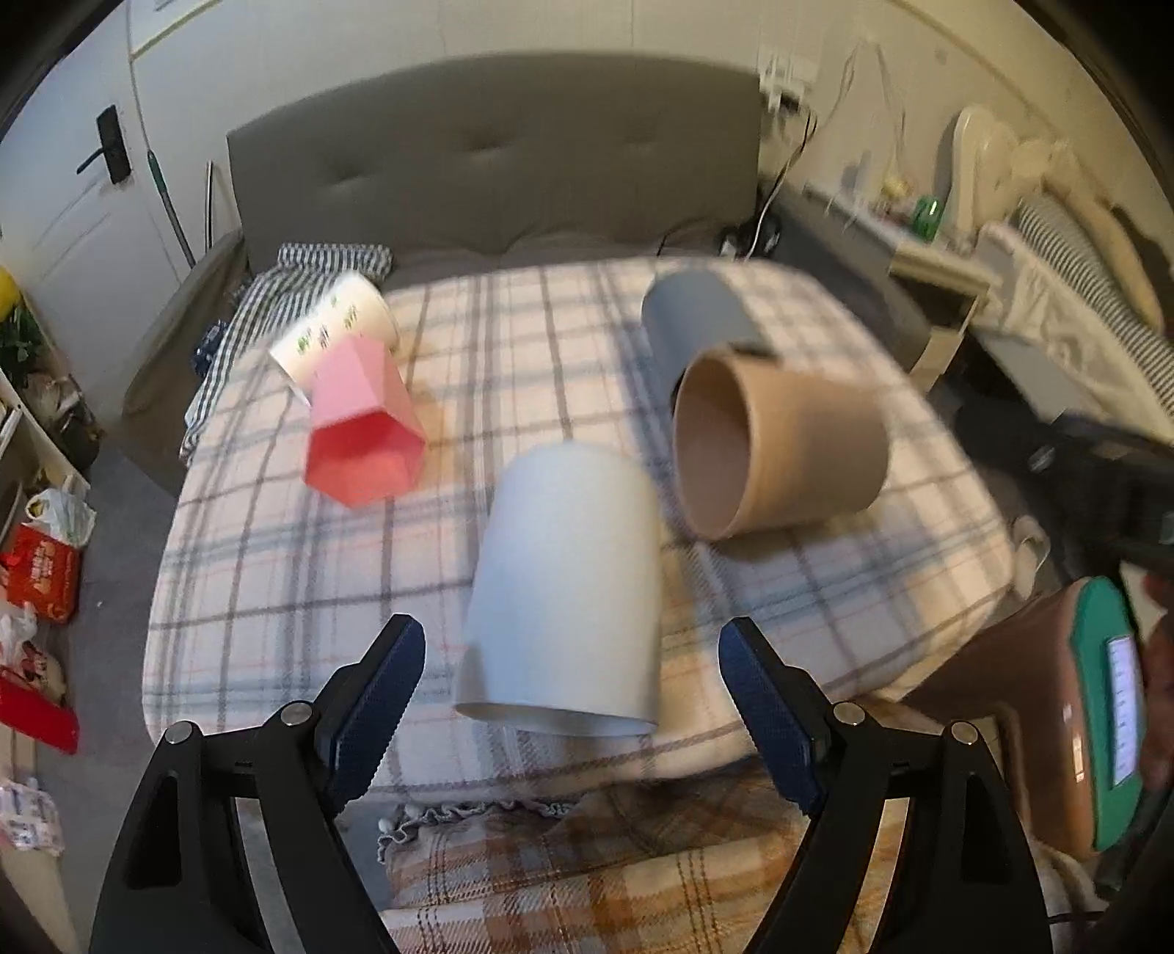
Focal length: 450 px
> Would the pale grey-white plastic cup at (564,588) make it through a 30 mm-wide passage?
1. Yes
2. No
2
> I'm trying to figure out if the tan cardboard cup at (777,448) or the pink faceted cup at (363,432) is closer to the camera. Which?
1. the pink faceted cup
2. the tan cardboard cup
2
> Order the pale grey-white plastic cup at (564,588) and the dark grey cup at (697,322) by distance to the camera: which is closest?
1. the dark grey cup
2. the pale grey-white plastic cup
2
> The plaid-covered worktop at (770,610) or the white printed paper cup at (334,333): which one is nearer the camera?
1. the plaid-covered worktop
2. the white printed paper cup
1
